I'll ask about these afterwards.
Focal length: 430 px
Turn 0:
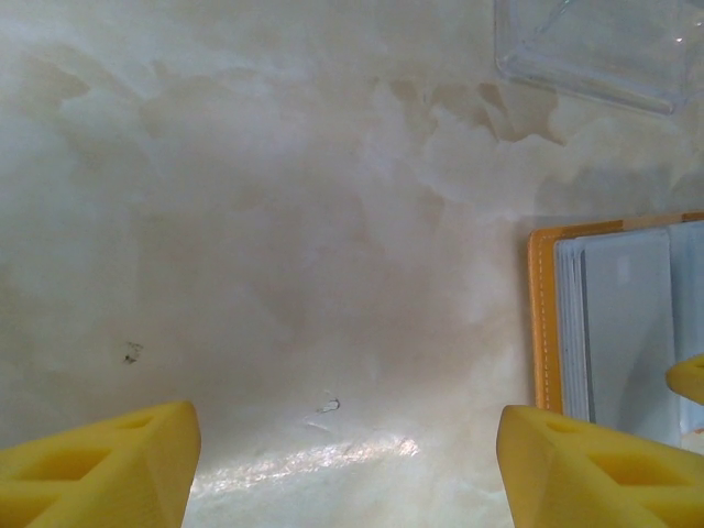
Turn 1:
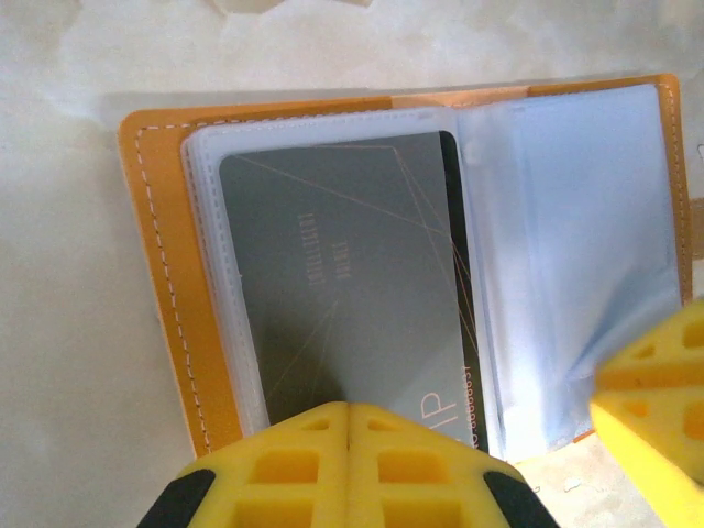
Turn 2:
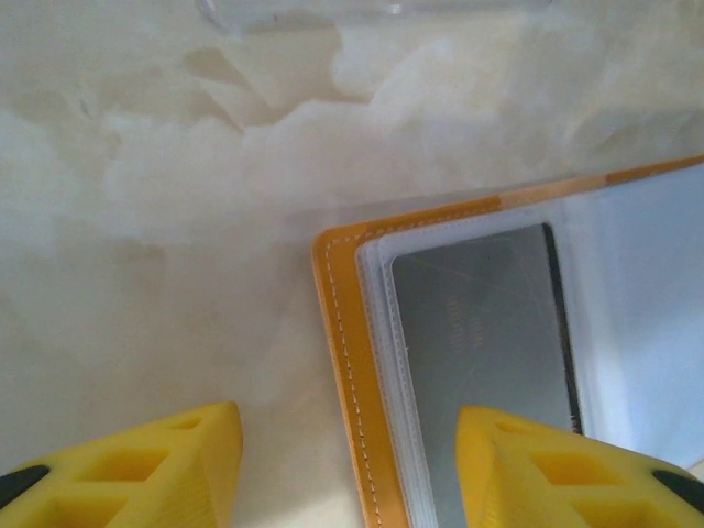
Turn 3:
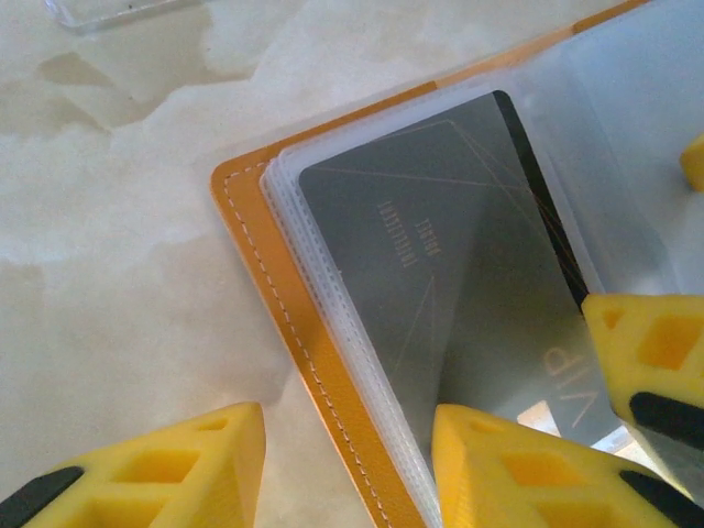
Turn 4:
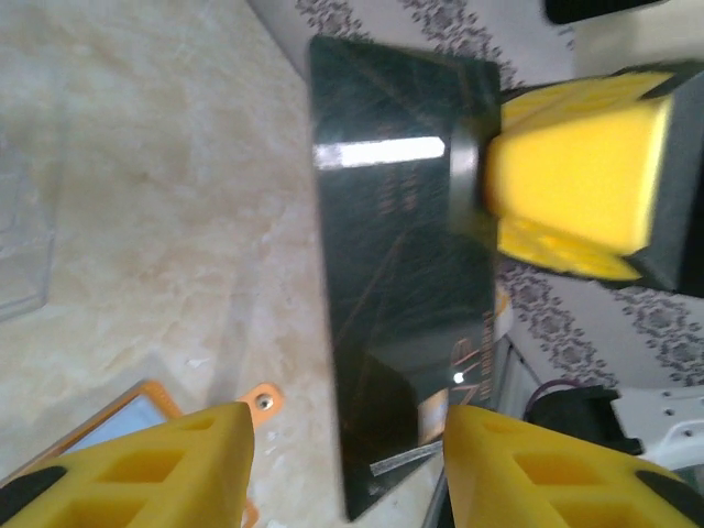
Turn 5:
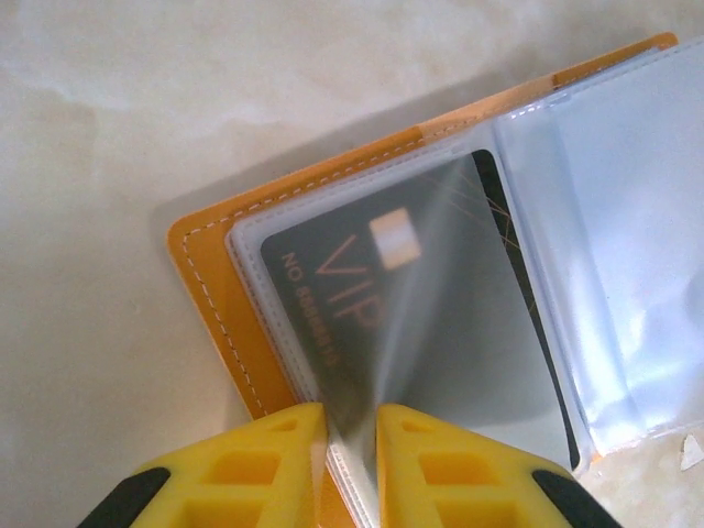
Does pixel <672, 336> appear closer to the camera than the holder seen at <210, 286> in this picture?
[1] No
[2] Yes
[1] No
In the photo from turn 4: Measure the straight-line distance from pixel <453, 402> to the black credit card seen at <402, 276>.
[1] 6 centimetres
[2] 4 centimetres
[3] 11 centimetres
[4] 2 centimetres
[2] 4 centimetres
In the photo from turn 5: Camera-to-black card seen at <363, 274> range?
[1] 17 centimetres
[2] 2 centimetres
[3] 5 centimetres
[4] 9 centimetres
[4] 9 centimetres
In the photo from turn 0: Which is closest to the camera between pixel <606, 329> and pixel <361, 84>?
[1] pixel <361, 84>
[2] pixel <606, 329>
[1] pixel <361, 84>
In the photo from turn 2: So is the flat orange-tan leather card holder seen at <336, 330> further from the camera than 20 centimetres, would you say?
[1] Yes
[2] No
[2] No
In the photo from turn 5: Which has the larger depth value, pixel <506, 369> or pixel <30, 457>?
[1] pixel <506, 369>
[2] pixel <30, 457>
[1] pixel <506, 369>
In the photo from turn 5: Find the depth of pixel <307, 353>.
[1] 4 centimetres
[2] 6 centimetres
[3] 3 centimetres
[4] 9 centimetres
[4] 9 centimetres
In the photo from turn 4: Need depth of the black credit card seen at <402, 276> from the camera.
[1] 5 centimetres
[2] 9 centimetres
[2] 9 centimetres
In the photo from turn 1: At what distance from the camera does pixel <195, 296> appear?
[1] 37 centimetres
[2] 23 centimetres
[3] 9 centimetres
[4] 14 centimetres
[3] 9 centimetres
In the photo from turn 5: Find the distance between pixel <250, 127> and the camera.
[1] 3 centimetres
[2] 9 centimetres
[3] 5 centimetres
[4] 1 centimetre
[2] 9 centimetres
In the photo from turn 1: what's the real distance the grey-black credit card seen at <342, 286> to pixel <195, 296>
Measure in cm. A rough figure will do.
3 centimetres.
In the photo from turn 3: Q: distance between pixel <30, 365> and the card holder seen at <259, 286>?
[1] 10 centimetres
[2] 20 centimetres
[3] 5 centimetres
[3] 5 centimetres
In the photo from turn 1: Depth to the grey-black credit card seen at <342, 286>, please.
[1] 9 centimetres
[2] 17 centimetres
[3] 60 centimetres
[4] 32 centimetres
[1] 9 centimetres
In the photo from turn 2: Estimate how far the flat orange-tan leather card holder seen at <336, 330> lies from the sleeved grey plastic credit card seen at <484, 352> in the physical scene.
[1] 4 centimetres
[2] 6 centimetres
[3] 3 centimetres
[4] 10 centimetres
[1] 4 centimetres
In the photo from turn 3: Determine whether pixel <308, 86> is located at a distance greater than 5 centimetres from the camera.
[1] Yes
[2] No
[1] Yes
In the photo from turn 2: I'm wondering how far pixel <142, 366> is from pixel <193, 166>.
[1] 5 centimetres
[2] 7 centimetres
[1] 5 centimetres
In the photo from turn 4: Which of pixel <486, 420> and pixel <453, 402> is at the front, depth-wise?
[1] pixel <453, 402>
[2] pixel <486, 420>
[2] pixel <486, 420>
